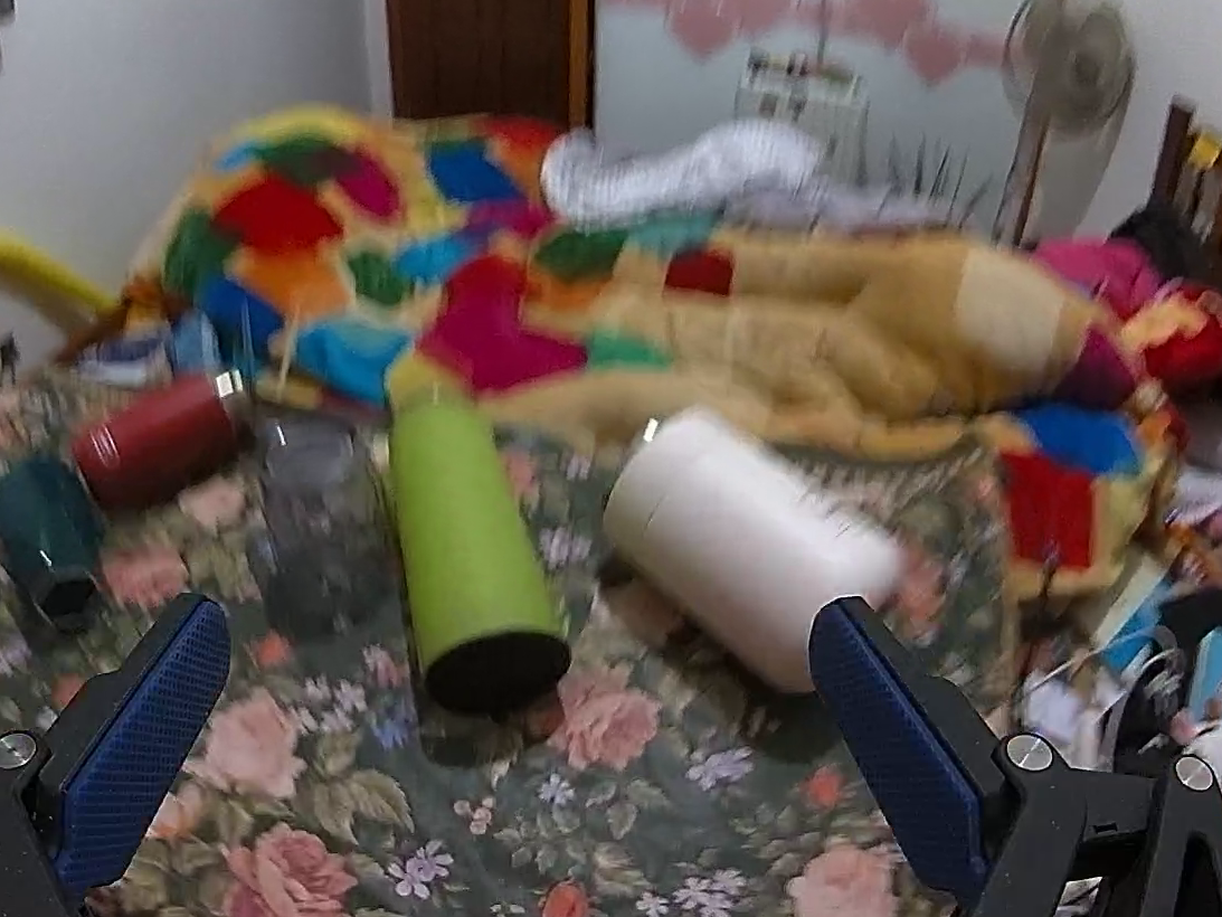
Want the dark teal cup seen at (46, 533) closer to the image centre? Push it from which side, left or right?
left

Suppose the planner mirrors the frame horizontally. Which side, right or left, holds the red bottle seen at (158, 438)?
right

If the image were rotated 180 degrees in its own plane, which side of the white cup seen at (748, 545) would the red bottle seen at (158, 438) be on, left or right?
right

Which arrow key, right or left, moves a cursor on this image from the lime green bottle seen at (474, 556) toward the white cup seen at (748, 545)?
right

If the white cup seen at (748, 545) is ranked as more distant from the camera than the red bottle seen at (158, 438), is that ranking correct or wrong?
wrong

